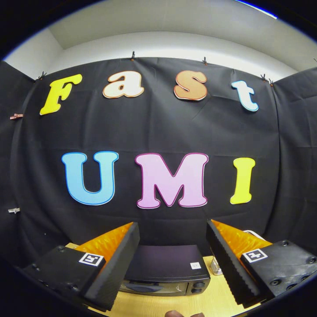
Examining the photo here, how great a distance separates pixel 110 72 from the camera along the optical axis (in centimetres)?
71.1

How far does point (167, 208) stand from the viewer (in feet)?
2.074

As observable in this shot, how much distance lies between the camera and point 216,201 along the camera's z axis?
0.641m

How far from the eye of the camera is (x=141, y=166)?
652mm

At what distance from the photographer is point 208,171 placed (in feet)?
2.157

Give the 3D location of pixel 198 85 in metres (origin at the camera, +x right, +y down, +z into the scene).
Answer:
(0.223, -0.495, 0.722)

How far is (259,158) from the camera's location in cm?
66.9

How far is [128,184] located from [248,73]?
1.215m

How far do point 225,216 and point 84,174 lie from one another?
0.756m

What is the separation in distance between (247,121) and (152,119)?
537 mm

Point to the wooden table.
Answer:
(168, 304)

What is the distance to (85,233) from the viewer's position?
602 millimetres

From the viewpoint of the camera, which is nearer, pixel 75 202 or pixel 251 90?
pixel 75 202

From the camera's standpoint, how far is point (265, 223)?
2.073ft

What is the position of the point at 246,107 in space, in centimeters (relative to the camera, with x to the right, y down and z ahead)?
(52.6, -36.9, 70.7)

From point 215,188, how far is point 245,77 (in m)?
0.926

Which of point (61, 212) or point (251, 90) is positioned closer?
point (61, 212)

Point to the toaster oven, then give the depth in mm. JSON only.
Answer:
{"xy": [168, 271], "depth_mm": 297}
